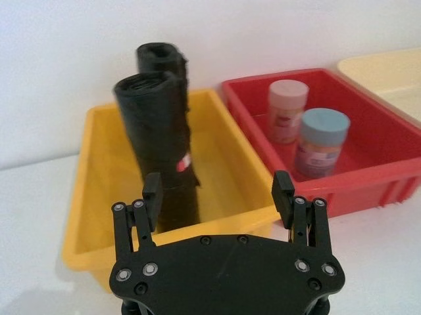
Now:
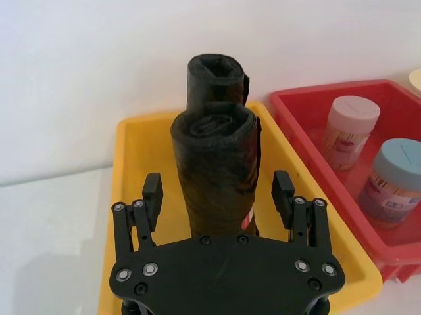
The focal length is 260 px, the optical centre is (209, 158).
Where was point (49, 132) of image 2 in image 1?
[24, 121]
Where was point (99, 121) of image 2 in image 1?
[69, 109]
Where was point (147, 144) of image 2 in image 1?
[113, 129]
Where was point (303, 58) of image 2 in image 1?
[246, 51]
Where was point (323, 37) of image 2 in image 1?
[260, 32]
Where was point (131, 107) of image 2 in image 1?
[97, 97]
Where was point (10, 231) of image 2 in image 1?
out of view
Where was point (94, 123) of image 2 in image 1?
[65, 111]
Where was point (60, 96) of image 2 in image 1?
[32, 86]
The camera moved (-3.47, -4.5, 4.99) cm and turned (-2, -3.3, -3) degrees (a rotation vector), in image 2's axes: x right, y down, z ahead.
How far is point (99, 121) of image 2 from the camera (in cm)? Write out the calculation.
Same point in image 1: (69, 109)
Lens distortion: small
Without the rotation = (69, 109) rotated by (2, 3.3, 3) degrees = (90, 94)
Parallax in y = 94 - 121 = -27 px
Pixels from centre = 94 - 158 = -64 px
Depth = (focal length · move down - pixels from centre · move ahead) / parallax = (260 · (-4.5) - (-64) · 4.99) / (-27) = (-1170 - (-319.36)) / (-27) = -850.64 / (-27) = 31.5 cm
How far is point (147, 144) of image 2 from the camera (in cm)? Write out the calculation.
Same point in image 1: (113, 129)
Lens distortion: small
Without the rotation = (113, 129) rotated by (2, 3.3, 3) degrees = (131, 116)
Parallax in y = 116 - 144 = -28 px
Pixels from centre = 116 - 158 = -42 px
Depth = (focal length · move down - pixels from centre · move ahead) / parallax = (260 · (-4.5) - (-42) · 4.99) / (-28) = (-1170 - (-209.58)) / (-28) = -960.42 / (-28) = 34.3 cm
